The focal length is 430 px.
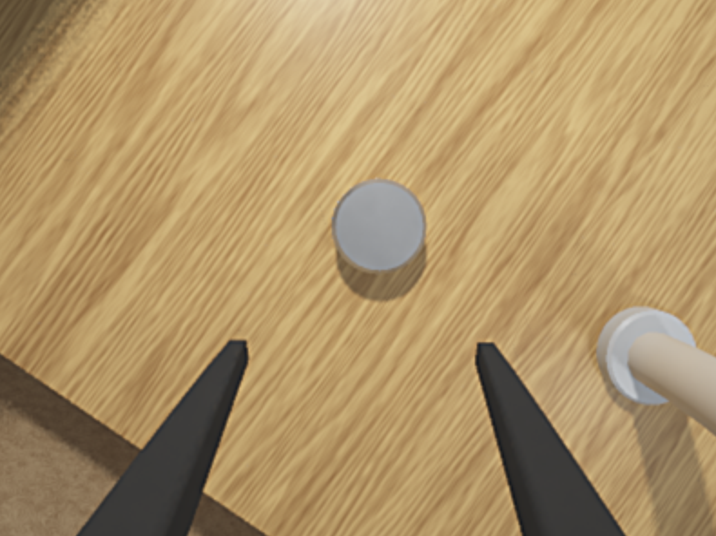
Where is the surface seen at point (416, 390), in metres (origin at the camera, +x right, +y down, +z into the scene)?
(0.057, 0.114, 0.438)

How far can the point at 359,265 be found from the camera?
1.263 ft

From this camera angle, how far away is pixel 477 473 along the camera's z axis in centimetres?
45.0

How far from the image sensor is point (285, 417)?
0.44m

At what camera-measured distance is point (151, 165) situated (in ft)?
1.33

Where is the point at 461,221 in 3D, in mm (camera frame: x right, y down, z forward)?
(101, -46, 415)

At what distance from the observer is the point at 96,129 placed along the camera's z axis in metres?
0.40

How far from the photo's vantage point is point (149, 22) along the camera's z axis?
0.39 m

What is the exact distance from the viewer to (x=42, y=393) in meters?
0.72

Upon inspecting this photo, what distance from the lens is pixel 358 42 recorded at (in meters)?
0.39

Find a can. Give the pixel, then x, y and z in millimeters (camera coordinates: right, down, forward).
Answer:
[379, 227], at (20, -38, 380)
